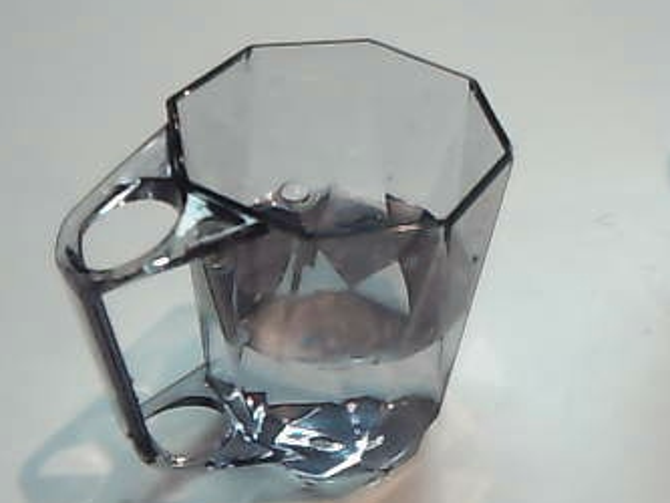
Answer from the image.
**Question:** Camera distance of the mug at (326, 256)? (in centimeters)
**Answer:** Approximately 19.3 cm.

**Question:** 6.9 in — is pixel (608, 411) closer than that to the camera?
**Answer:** no

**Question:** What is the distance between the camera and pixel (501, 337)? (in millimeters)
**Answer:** About 305 mm.

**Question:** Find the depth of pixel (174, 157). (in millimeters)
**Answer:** I'd say 203 mm.

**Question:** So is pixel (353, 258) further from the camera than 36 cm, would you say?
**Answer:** no

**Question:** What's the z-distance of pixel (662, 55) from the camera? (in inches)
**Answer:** I'd estimate 17.6 in.

